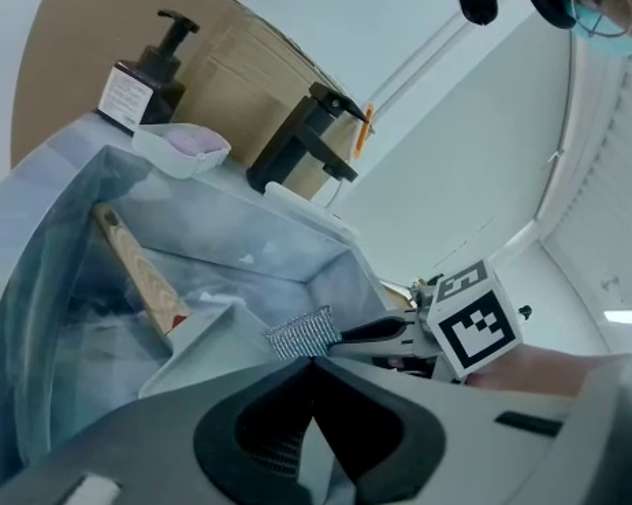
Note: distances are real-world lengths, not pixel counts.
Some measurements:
distance from pixel [465, 121] to pixel [449, 207] = 550 millimetres
pixel [386, 244] depth (from camera) = 1238 millimetres
range the small dish seen at [182, 148] to pixel [435, 356] = 315 millimetres
dist pixel [278, 257] to pixel [121, 309] = 248 millimetres
distance pixel [386, 244] to pixel [168, 288] = 1209 millimetres
estimated depth of the small dish seen at [182, 148] = 177 millimetres
pixel [278, 257] or pixel [465, 121] in front = pixel [278, 257]
pixel [121, 309] distance from viewpoint = 170 millimetres
